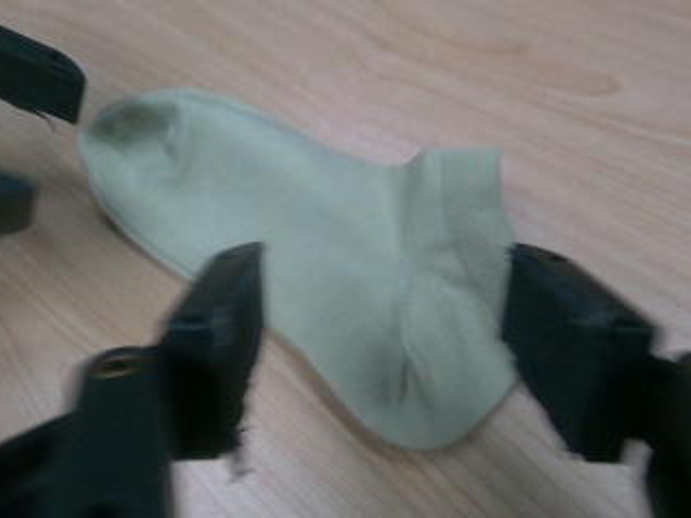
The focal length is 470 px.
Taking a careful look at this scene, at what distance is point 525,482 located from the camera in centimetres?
13.7

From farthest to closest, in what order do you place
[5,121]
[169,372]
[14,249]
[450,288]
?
[5,121], [14,249], [450,288], [169,372]

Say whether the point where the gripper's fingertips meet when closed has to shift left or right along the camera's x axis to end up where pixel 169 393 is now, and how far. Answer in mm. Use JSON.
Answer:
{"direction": "left", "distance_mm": 34}

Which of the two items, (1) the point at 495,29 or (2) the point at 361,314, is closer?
(2) the point at 361,314

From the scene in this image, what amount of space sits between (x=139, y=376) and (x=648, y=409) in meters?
0.075

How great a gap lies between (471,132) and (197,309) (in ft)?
0.505

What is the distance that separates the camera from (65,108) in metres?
0.166

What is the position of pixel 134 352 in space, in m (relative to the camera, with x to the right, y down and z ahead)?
(-0.031, 0.014, 0.069)

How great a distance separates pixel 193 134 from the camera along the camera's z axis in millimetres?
194

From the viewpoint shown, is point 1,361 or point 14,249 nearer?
point 1,361

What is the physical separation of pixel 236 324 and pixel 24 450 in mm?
33

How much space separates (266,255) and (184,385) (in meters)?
0.112

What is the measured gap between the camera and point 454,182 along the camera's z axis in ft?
0.502

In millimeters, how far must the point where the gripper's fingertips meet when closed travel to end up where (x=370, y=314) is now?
47

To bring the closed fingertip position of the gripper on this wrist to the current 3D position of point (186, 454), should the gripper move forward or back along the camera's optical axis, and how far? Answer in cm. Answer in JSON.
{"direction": "back", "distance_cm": 3.8}

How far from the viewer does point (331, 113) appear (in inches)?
8.22

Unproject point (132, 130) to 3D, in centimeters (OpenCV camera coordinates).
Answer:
(-9.2, -5.6, 20.2)

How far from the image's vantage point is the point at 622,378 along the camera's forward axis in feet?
0.232

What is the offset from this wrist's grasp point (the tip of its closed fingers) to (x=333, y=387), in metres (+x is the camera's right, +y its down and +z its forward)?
(-0.011, 0.034, 0.036)

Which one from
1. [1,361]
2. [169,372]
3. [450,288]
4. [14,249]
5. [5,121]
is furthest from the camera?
[5,121]

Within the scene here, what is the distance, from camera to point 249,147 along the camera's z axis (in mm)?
190

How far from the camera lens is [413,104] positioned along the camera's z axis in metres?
0.204

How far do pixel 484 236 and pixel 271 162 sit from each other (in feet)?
0.297

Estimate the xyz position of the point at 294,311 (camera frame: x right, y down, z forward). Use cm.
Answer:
(-1.8, 1.9, 16.8)

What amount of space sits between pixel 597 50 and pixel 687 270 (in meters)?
0.105

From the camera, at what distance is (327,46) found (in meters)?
0.228

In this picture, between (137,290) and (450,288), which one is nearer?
(450,288)
